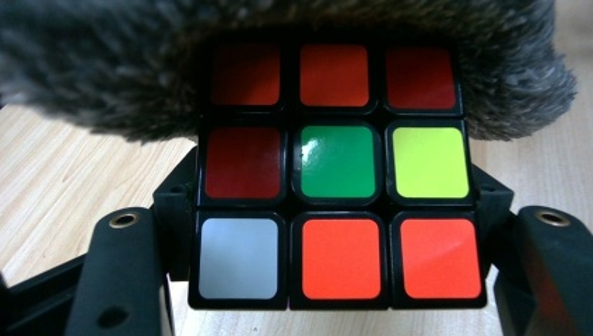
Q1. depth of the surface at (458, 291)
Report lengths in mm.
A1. 66

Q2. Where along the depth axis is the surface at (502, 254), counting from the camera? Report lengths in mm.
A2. 72

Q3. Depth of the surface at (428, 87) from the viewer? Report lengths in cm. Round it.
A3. 7

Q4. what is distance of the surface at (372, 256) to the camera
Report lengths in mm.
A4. 68

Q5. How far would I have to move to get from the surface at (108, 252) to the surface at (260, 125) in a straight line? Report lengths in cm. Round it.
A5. 4

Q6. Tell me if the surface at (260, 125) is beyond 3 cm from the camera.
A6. yes

